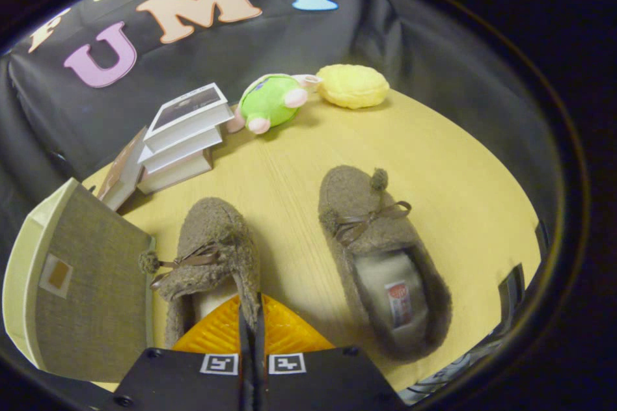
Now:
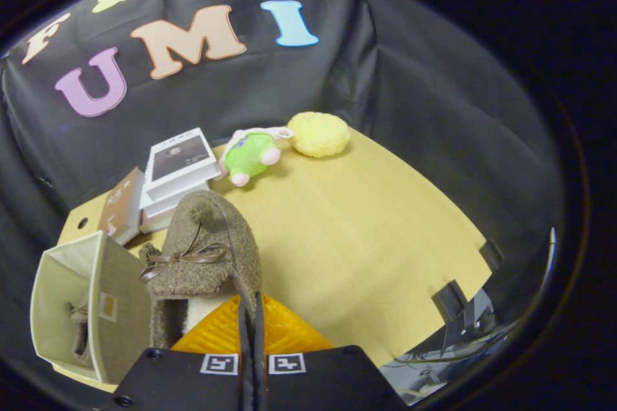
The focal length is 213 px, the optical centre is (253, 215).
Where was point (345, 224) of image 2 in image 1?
[394, 180]
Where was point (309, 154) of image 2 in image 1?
[343, 104]
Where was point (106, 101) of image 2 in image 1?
[116, 71]
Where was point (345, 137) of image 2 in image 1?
[384, 87]
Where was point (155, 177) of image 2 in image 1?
[156, 126]
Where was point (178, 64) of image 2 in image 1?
[189, 28]
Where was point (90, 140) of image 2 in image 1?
[101, 108]
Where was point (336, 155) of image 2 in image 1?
[375, 107]
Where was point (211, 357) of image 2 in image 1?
on the gripper
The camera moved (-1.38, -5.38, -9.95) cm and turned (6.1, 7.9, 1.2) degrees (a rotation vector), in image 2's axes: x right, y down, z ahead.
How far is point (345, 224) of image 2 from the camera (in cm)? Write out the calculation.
Match in image 1: (394, 180)
Lens distortion: too large to triangulate
Depth by eye ~ 38.6 cm
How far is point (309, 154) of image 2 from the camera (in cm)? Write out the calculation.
Match in image 1: (343, 104)
Lens distortion: too large to triangulate
Depth by eye ~ 52.2 cm
